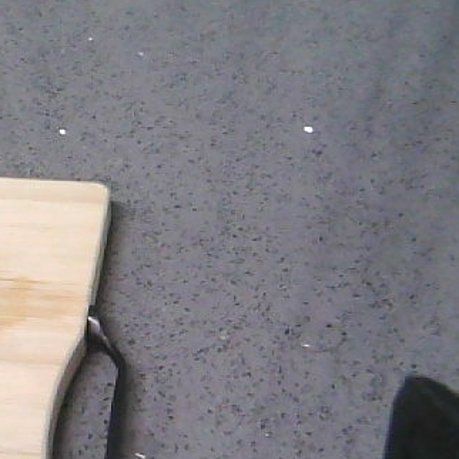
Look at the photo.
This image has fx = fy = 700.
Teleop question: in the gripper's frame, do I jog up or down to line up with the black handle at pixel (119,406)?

Shift down.

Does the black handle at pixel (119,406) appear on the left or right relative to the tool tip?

Hmm, left.

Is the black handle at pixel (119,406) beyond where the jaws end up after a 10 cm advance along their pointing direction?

Yes

